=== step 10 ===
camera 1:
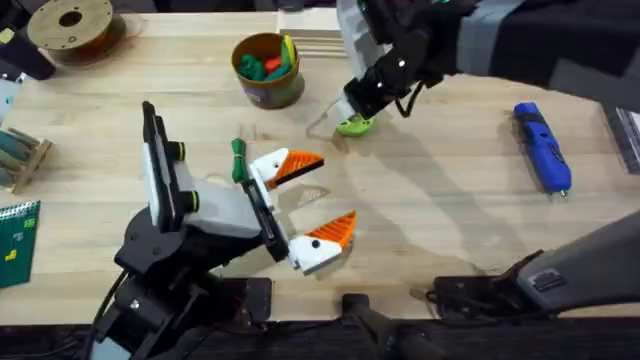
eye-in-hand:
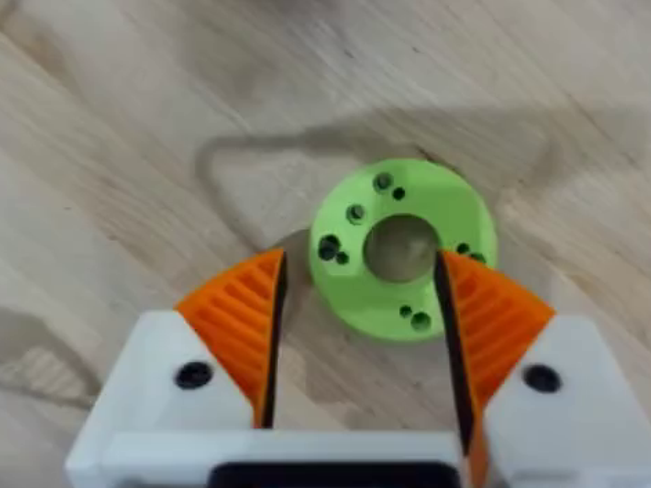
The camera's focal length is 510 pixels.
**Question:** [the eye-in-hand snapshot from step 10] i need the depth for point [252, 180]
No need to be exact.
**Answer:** 26 cm

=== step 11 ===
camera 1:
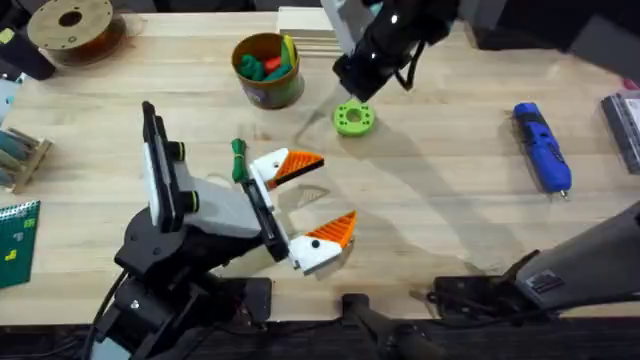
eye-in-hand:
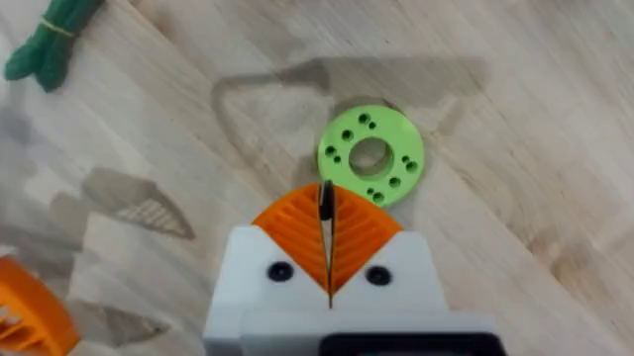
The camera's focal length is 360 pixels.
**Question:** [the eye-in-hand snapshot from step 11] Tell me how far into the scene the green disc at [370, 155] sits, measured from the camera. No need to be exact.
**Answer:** 32 cm

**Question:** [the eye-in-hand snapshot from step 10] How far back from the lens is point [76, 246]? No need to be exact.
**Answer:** 27 cm

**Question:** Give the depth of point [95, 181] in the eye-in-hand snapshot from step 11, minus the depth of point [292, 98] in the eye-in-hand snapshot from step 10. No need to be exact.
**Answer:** 7 cm

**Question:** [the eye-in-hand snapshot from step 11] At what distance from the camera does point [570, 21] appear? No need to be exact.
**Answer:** 29 cm

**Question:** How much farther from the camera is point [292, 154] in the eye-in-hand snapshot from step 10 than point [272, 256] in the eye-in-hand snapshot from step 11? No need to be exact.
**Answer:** 10 cm

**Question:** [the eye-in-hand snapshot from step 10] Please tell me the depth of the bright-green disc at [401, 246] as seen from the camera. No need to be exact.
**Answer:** 25 cm

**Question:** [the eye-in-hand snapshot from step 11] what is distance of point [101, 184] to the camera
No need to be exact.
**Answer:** 32 cm

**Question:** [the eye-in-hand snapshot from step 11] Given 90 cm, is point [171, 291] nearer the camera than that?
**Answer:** Yes

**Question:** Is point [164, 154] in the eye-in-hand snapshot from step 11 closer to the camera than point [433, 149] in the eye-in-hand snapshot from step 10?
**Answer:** No

